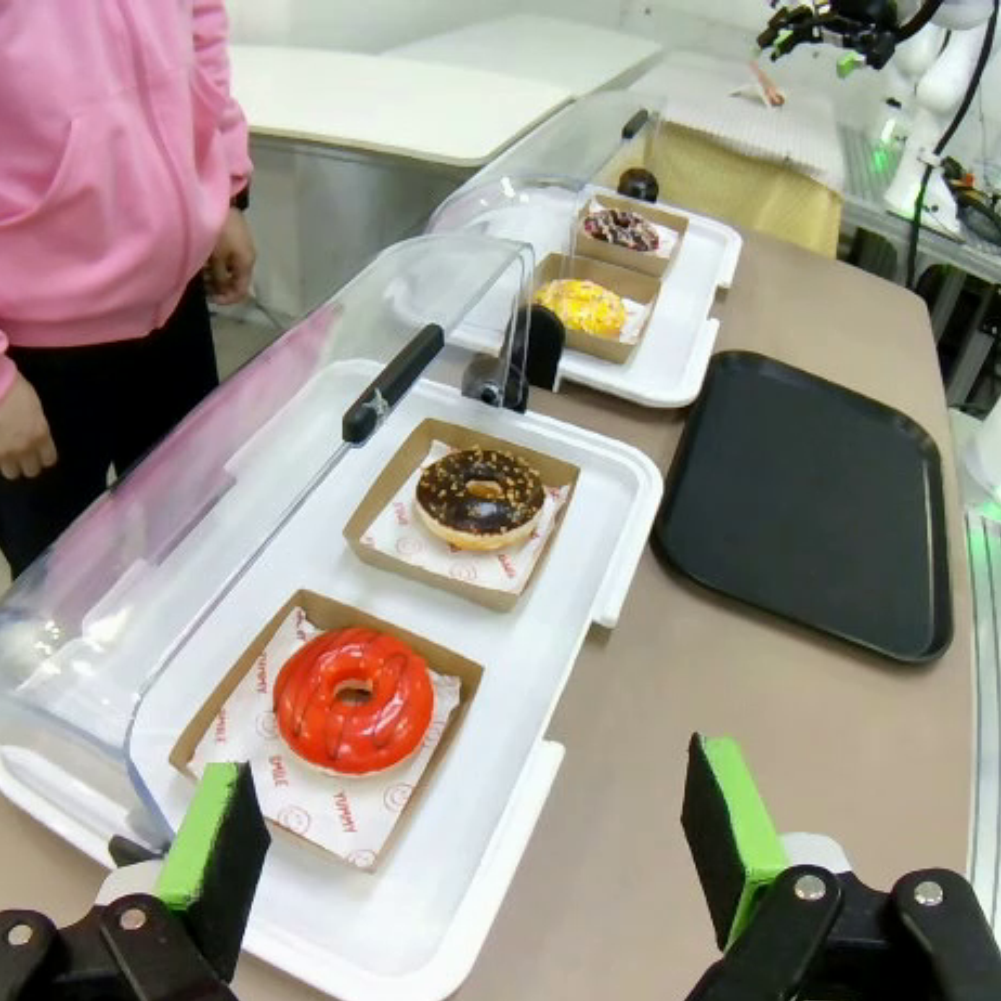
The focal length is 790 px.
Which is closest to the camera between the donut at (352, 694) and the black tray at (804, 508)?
The donut
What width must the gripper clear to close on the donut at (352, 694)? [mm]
About 91 millimetres
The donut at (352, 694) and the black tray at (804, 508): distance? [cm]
About 42.2 centimetres
